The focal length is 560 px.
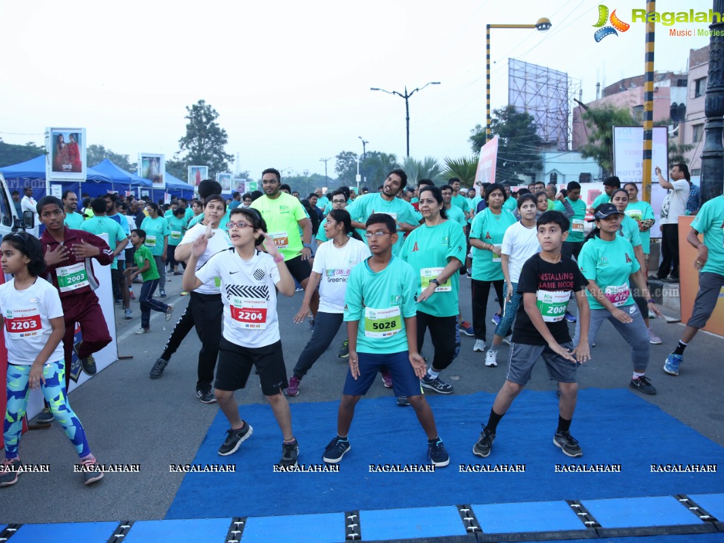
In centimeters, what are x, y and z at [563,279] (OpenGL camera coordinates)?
(140, -5, -391)

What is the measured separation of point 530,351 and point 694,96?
36.6 m

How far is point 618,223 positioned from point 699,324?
173 centimetres

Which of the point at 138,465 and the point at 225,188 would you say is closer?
the point at 138,465

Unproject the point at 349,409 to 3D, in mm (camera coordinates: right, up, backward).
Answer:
(-91, -965, -3893)

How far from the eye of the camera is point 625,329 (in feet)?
16.7

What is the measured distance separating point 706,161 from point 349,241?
5.94 metres

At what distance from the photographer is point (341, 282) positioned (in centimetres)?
516

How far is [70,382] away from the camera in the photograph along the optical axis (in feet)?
18.1

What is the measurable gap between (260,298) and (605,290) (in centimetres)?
319

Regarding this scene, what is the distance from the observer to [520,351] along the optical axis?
13.1 ft

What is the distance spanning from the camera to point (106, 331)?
190 inches

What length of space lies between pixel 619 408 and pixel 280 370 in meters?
3.07

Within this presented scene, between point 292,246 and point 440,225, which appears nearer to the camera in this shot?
point 440,225

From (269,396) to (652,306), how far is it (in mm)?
4325

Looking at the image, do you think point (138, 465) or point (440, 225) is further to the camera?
point (440, 225)

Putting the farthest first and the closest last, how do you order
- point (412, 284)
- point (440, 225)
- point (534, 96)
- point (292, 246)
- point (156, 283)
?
1. point (534, 96)
2. point (156, 283)
3. point (292, 246)
4. point (440, 225)
5. point (412, 284)

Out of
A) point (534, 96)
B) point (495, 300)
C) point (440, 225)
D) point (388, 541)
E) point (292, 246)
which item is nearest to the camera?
point (388, 541)

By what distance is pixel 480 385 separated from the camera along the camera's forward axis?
5.60 m

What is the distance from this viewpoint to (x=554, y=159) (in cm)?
4578

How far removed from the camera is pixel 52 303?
3710 millimetres

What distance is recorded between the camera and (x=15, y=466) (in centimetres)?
376

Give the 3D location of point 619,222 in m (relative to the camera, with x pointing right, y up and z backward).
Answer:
(2.27, 0.43, -4.99)
